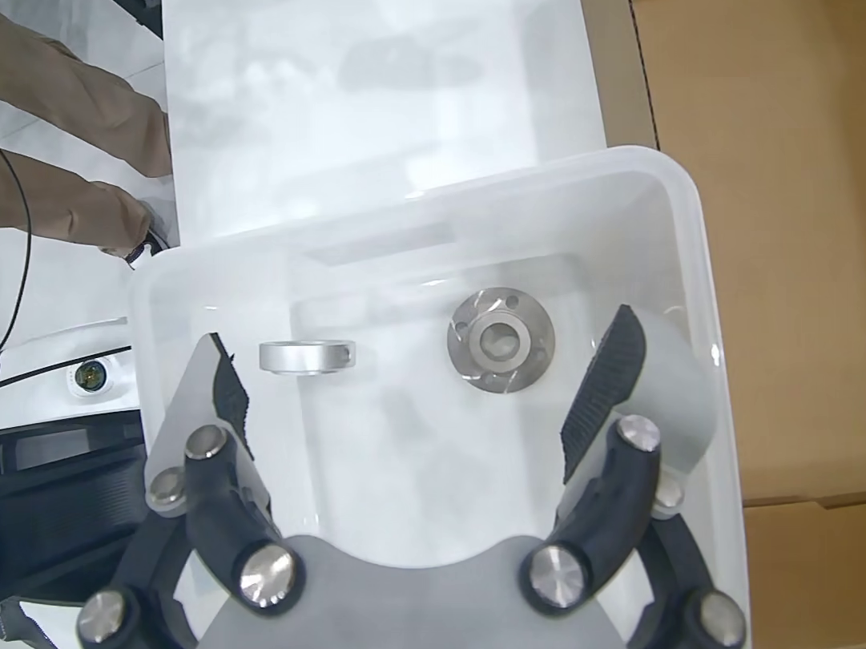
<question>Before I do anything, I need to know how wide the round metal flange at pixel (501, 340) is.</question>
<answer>5.7 cm.</answer>
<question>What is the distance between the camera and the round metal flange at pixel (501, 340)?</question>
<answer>20.3 cm.</answer>
